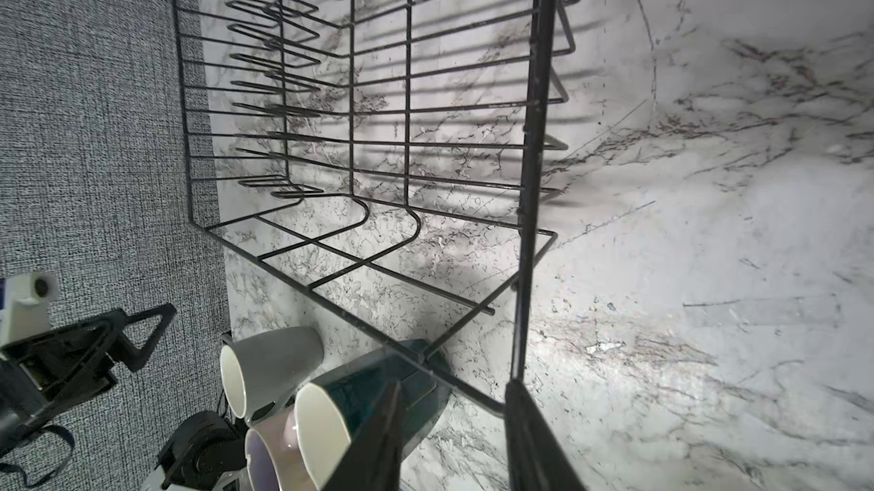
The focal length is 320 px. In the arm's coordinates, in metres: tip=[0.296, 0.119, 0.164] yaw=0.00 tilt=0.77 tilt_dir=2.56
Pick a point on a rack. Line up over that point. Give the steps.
Rack: at (311, 92)
Where the gripper would land: (593, 283)
Error right in the picture ≈ -0.340 m
Error up in the picture ≈ 0.173 m
Picture right, in the arm's axes = (cos(yaw), sin(yaw)) = (cos(0.00), sin(0.00)) = (1.000, 0.000)
Picture up, in the arm's axes = (-sin(yaw), cos(yaw)) = (0.000, 1.000)
Move = error right × picture right + error up × picture up = -0.340 × (1.000, 0.000) + 0.173 × (0.000, 1.000) = (-0.340, 0.173) m
New position = tip + move = (0.296, 0.119) + (-0.340, 0.173) = (-0.044, 0.292) m
Distance to move = √((-0.340)² + 0.173²) = 0.381 m
Lined up before moving (within 0.02 m)? 0.381 ≥ 0.02, so no
